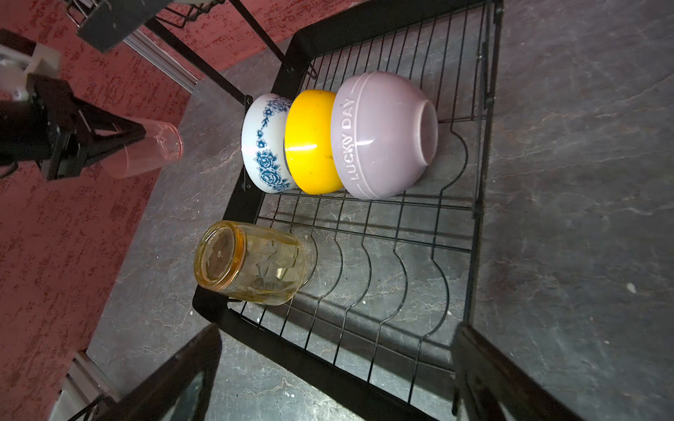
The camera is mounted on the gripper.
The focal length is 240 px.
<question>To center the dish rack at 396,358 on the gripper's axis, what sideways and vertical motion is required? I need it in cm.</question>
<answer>right by 6.2 centimeters, then down by 13.5 centimeters</answer>
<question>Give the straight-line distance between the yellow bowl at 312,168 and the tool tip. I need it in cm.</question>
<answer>16.6 centimeters</answer>
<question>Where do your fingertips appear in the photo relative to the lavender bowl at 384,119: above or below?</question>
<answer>below</answer>
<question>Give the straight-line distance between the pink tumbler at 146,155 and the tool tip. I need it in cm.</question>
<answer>39.4 centimeters</answer>
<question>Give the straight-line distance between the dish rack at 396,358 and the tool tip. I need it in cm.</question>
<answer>16.7 centimeters</answer>
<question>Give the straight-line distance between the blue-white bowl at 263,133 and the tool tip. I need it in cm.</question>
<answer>21.6 centimeters</answer>
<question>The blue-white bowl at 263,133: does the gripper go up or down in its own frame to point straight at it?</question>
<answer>up</answer>
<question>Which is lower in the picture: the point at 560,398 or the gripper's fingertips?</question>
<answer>the point at 560,398</answer>
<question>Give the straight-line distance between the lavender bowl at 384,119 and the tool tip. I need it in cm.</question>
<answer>14.9 centimeters</answer>
